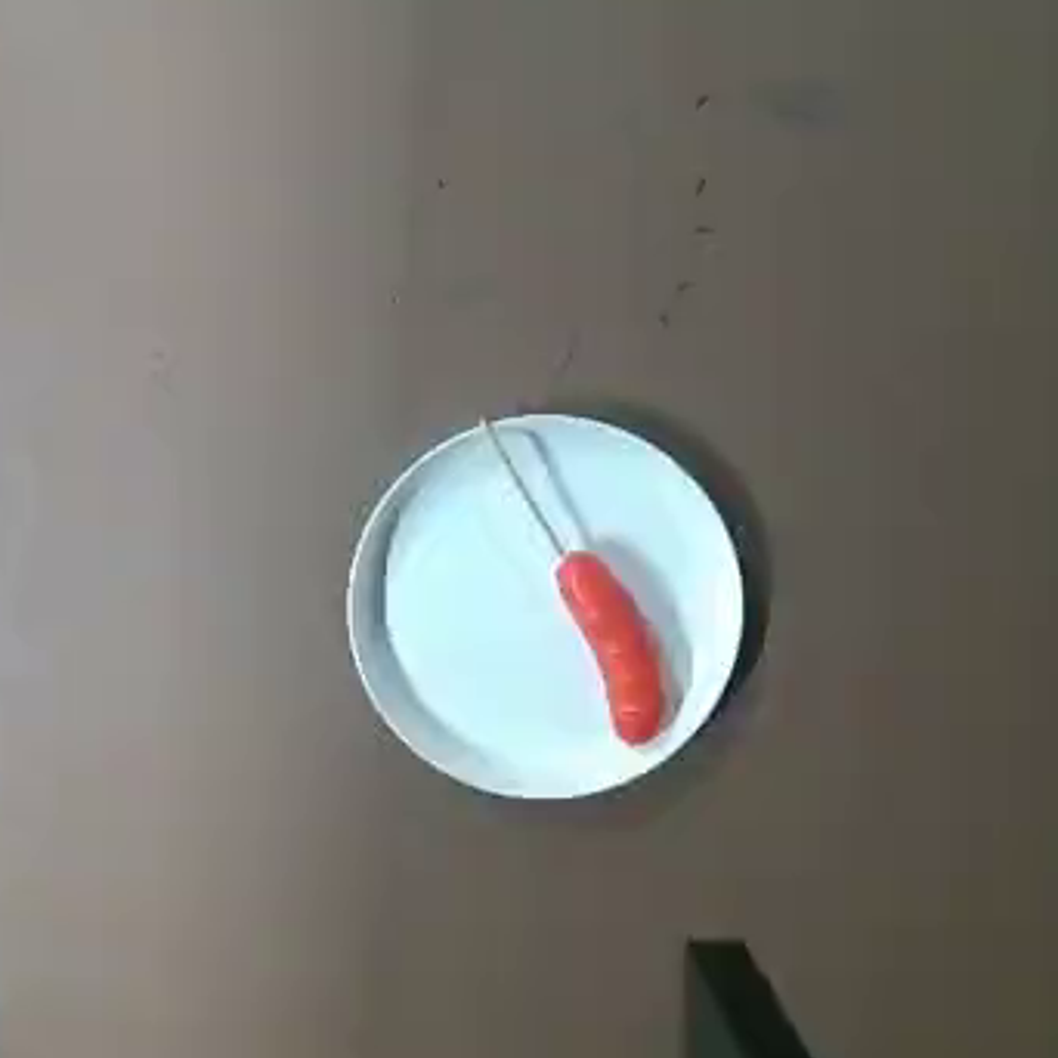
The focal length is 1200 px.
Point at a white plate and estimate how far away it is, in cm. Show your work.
Position in the image: (471, 657)
Edges: (348, 606), (744, 606)
Apparent size = 744 - 348 = 396 px
Physical size ≈ 18.4 cm
Distance from the camera = focal length * physical size / apparent size = 1200 * 18.4 / 396 = 55.8 cm
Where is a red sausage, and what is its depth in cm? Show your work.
Position in the image: (601, 604)
Edges: (582, 552), (653, 733)
Apparent size = sqrt((653 - 582)^2 + (733 - 552)^2) = 194 px
Physical size ≈ 9.2 cm
Distance from the camera = focal length * physical size / apparent size = 1200 * 9.2 / 194 = 56.9 cm
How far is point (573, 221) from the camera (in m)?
0.544
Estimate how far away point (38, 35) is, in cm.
55.1
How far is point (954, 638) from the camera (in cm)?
56.0
